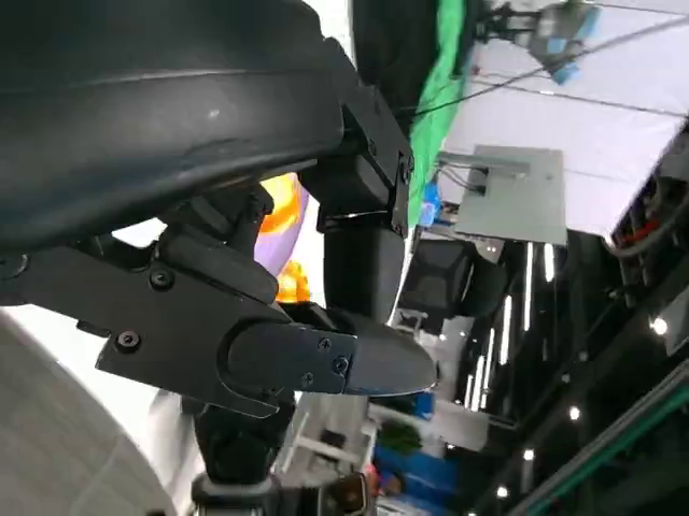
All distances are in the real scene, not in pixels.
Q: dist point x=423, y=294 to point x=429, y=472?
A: 360 cm
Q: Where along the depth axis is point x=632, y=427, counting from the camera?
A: 276 cm
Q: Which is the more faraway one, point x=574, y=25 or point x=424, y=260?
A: point x=424, y=260
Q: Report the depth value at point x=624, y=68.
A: 180 cm
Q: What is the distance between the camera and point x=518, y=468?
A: 424 cm
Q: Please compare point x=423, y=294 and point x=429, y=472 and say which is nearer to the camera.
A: point x=423, y=294
